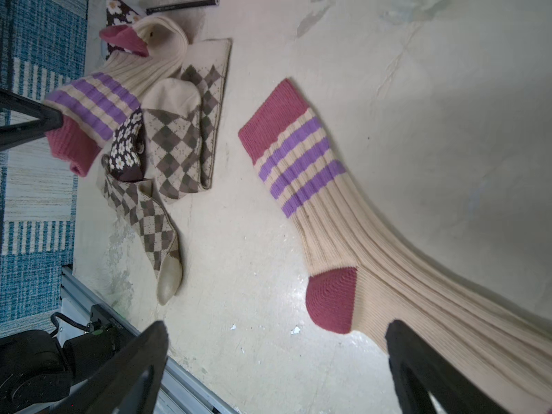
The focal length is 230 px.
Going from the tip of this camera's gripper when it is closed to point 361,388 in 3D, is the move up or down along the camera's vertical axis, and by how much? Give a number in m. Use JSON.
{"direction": "down", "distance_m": 0.083}

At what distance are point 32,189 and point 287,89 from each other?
2.144 ft

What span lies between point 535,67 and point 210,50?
0.289 metres

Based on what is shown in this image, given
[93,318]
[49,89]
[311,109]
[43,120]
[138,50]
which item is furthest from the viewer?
[49,89]

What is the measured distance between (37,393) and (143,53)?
16.87 inches

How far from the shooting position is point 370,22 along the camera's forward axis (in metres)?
0.182

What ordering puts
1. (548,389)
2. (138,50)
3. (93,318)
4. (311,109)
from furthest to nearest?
1. (93,318)
2. (138,50)
3. (311,109)
4. (548,389)

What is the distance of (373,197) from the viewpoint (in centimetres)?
18.1

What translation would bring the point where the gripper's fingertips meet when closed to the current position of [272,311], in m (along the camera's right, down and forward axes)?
(-0.004, 0.046, 0.136)

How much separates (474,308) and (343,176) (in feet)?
0.384

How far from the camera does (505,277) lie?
138 mm

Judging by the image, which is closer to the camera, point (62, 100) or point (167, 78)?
point (62, 100)

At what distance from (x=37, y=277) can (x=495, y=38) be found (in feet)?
2.831

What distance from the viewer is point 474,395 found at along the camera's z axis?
6.0 cm

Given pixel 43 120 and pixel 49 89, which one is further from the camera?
pixel 49 89

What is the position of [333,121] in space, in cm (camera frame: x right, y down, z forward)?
(4.9, -6.9, 20.0)

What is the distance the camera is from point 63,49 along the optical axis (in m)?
0.544

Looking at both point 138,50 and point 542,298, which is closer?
point 542,298

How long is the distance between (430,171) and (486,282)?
0.072m

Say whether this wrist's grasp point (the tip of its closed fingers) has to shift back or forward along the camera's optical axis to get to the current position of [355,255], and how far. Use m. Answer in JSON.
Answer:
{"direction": "forward", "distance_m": 0.090}

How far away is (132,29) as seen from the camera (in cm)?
28.9

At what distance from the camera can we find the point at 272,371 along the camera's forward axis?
0.755 feet

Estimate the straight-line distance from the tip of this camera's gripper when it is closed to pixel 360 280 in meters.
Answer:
0.111

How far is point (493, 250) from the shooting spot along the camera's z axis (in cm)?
14.1

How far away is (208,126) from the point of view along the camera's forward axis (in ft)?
0.926

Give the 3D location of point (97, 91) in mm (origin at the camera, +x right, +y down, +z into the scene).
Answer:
(-204, -123, 266)

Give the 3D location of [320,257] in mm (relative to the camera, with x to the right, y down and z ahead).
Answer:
(39, 41, 201)
